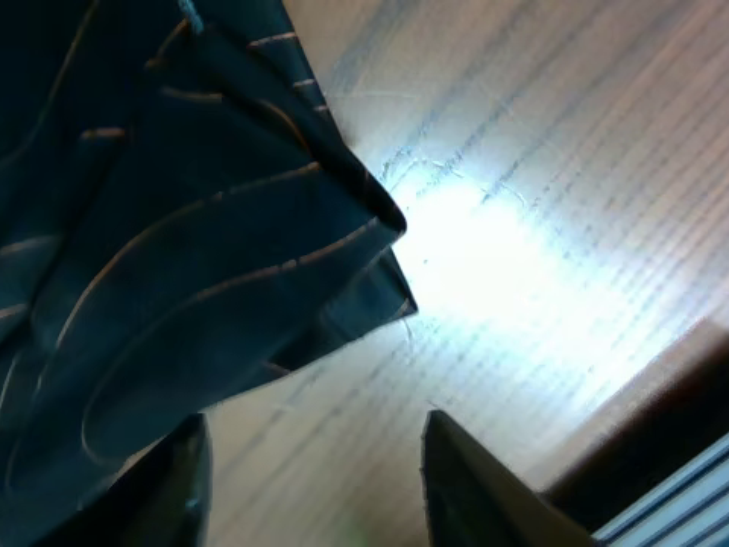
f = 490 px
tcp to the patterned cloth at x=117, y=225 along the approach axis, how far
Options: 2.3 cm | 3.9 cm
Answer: 3.9 cm
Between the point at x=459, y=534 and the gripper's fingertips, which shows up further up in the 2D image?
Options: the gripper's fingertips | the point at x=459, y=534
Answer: the gripper's fingertips
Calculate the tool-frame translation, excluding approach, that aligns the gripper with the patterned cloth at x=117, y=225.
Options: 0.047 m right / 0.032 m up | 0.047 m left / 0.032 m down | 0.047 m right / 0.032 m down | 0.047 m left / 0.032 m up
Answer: 0.047 m left / 0.032 m up
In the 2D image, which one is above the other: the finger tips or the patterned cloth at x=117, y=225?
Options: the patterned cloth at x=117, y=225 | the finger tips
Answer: the patterned cloth at x=117, y=225
